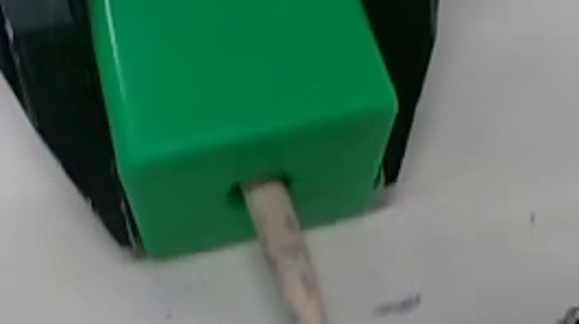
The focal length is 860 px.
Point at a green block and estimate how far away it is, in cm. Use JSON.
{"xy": [242, 68], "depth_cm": 8.6}
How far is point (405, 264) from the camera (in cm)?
10.5
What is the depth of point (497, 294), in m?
0.10
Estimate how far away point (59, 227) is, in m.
0.11
